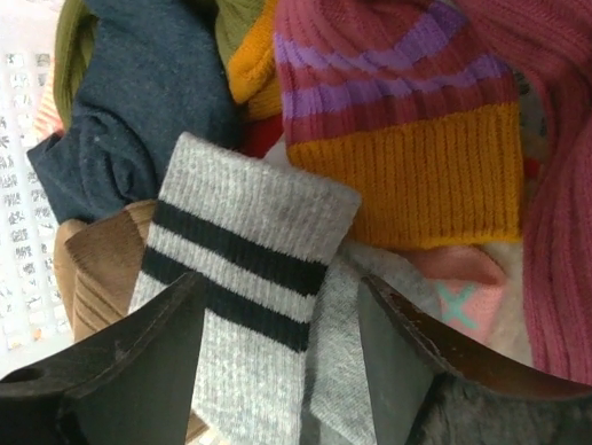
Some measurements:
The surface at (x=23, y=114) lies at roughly 0.261 meters from the camera.
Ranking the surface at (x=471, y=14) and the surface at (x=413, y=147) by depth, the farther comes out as the surface at (x=413, y=147).
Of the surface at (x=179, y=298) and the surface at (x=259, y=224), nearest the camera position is the surface at (x=179, y=298).
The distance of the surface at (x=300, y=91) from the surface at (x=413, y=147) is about 0.044 meters.
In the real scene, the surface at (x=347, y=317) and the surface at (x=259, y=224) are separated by 0.042 meters, point to point.
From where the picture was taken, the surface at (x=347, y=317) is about 0.162 meters away.
